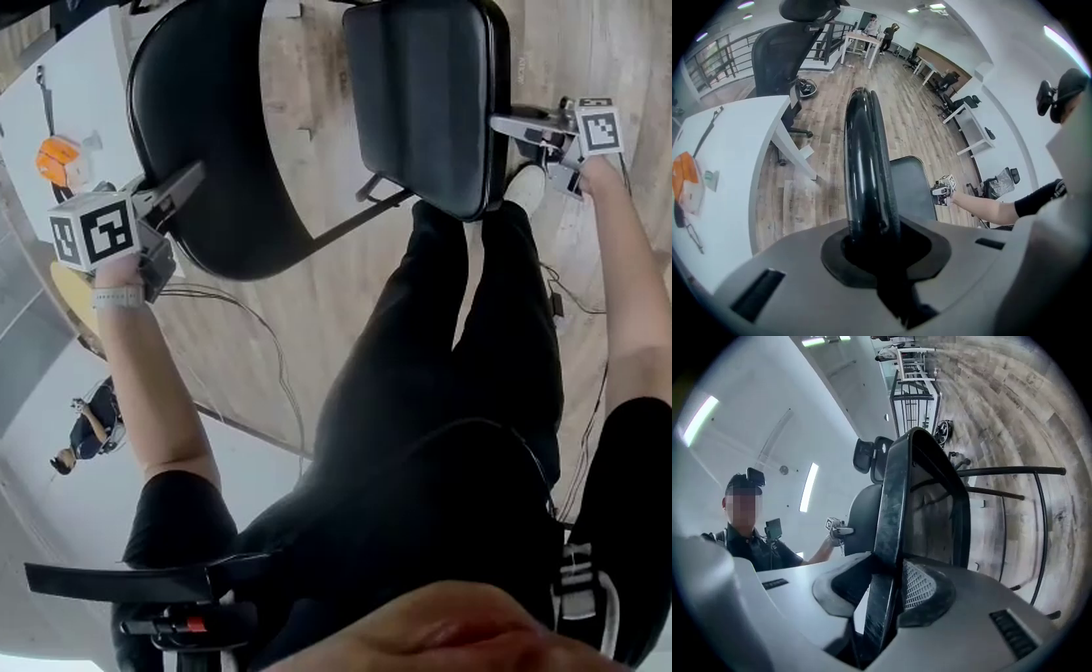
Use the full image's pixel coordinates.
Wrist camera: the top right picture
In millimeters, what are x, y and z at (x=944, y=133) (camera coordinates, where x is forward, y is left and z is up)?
(2018, -1449, 734)

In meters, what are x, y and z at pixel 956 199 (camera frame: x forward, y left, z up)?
(0.436, -0.402, -0.183)

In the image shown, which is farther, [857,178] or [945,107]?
[945,107]

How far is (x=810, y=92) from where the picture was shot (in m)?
1.014

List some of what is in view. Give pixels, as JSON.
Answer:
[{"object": "black office chair", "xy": [781, 46]}]

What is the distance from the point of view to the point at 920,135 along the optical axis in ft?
5.276

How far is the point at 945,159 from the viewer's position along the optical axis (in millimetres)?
1659

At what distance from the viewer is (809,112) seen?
979 mm

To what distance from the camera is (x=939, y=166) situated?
1.501m

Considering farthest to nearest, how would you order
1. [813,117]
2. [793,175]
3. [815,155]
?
[813,117], [815,155], [793,175]

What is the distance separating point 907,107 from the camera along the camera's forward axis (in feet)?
5.905

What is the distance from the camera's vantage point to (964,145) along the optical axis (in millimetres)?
2354

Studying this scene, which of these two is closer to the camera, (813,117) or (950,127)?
(813,117)

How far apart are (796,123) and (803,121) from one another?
0.088 meters

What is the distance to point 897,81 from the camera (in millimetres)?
2227

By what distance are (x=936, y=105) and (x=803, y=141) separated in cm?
332.9

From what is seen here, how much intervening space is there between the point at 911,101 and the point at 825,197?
2.412 metres

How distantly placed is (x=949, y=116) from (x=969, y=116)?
41.82 inches
